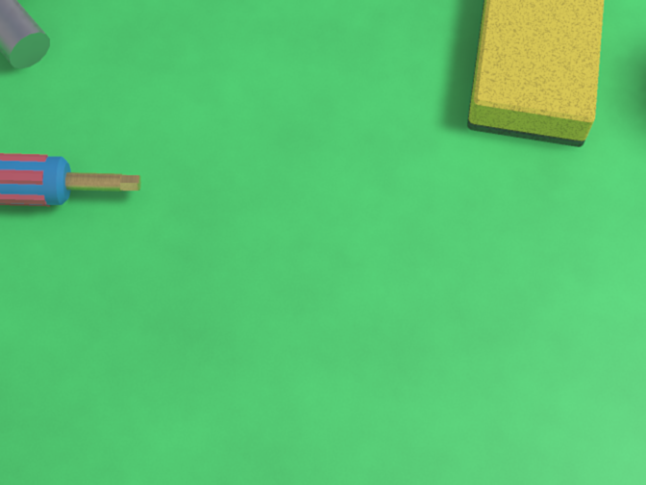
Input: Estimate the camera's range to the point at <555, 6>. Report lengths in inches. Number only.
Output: 25.6
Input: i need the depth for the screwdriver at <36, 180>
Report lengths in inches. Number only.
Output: 23.5
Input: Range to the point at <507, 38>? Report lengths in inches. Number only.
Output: 25.2
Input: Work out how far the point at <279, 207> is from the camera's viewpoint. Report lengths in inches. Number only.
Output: 24.5
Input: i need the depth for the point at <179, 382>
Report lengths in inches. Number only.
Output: 22.7
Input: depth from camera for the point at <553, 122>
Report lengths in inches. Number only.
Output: 24.6
